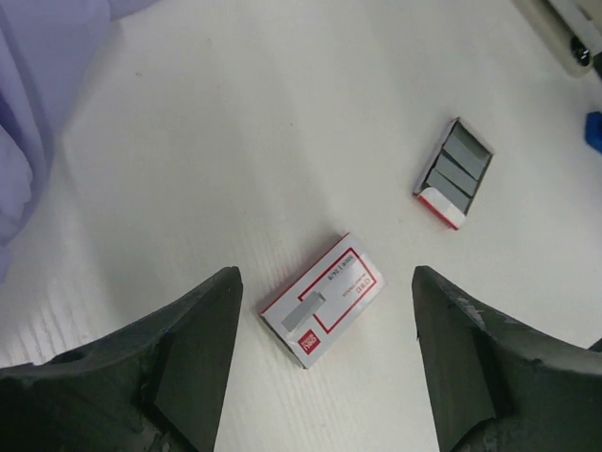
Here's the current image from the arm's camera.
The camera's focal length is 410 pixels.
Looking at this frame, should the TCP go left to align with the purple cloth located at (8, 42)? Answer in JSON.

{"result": true}

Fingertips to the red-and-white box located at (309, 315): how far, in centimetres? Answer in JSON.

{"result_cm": 7.6}

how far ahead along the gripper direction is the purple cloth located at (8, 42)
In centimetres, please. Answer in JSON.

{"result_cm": 6.4}

